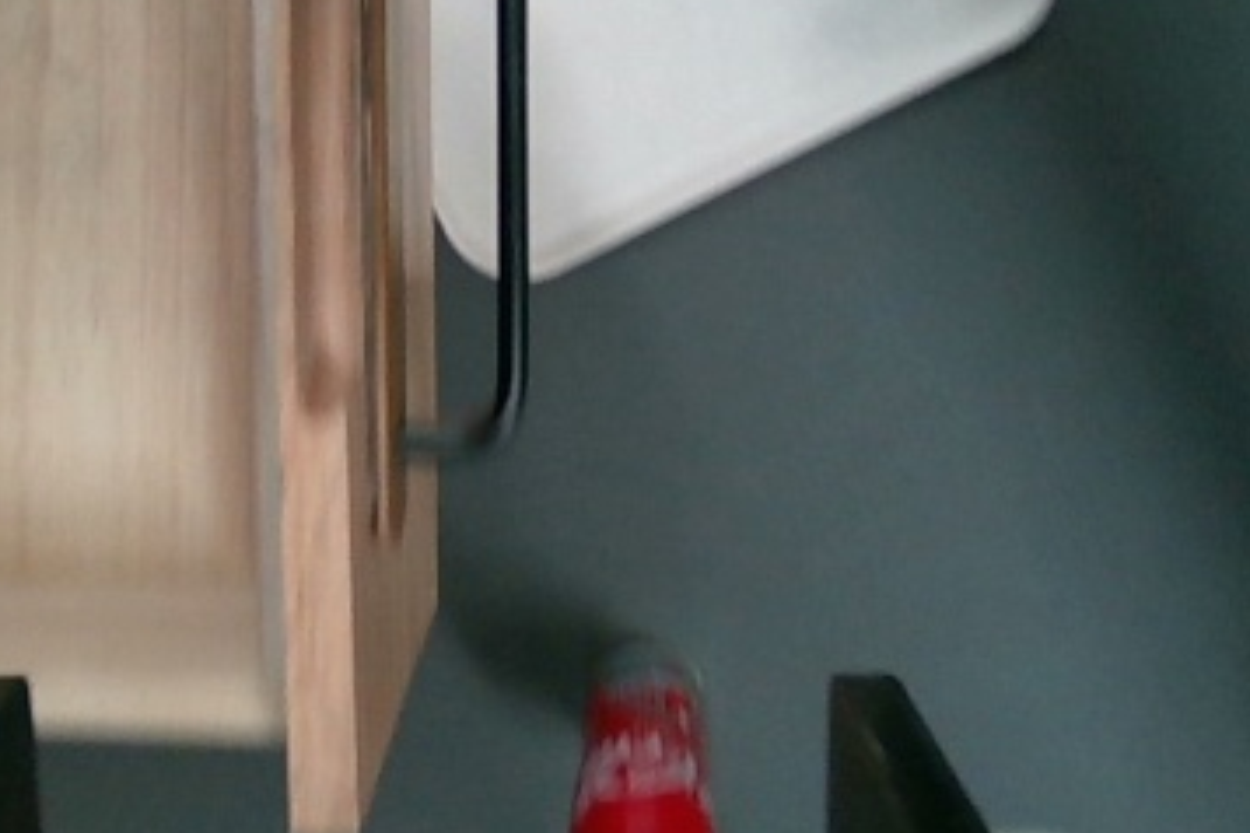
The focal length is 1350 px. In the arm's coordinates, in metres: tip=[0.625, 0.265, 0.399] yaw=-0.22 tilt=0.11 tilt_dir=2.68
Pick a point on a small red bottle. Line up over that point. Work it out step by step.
Small red bottle: at (642, 827)
Going straight down, the gripper lands at: (592, 260)
Gap right in the image ~ 0.022 m
Gap up in the image ~ -0.184 m
Image right, in the arm's axes = (cos(yaw), sin(yaw)) = (cos(-0.22), sin(-0.22)) = (0.976, -0.218)
Image up, in the arm's axes = (-sin(yaw), cos(yaw)) = (0.218, 0.976)
Move = gap right * image right + gap up * image up = 0.022 * (0.976, -0.218) + (-0.184) * (0.218, 0.976) = (-0.019, -0.184) m
New position = tip + move = (0.625, 0.265) + (-0.019, -0.184) = (0.606, 0.081) m
Length of the move = sqrt((-0.019)**2 + (-0.184)**2) = 0.185 m
Lined up before the move (within 0.02 m)? 0.185 >= 0.02, so no
